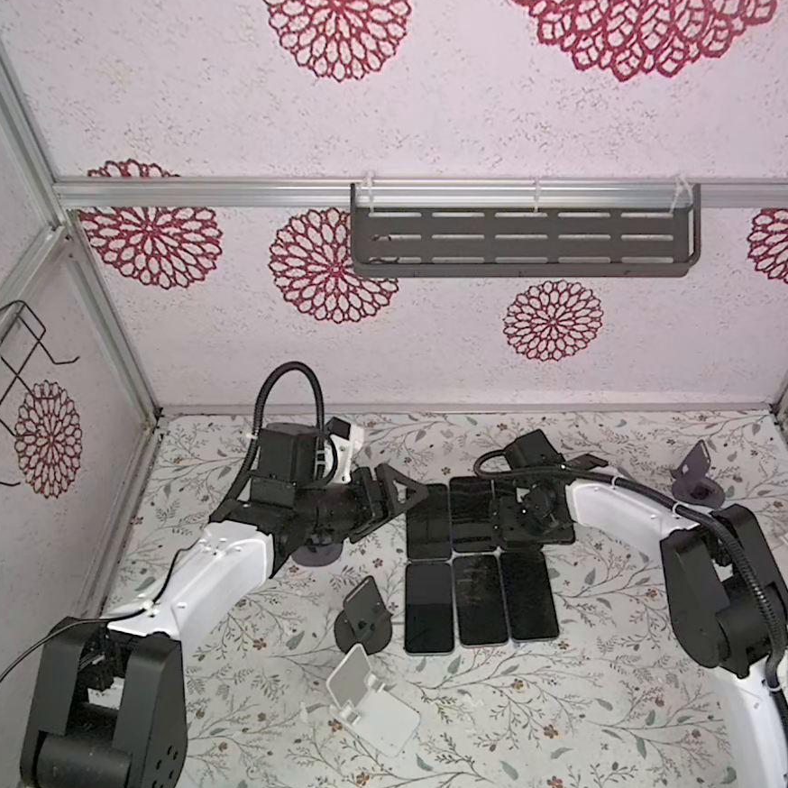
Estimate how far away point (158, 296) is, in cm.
109.2
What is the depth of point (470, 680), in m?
0.919
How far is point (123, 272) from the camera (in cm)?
105.7
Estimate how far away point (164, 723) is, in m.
0.468
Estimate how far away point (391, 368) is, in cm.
119.9
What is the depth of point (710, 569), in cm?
59.6
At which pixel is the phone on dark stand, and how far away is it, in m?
(428, 582), 1.001 m
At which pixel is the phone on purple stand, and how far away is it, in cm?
(427, 530), 108.0 cm
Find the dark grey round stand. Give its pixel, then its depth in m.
(366, 620), 0.910 m
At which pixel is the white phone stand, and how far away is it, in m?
(389, 721), 0.874 m
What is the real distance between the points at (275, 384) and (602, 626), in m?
0.573
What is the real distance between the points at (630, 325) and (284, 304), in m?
0.590
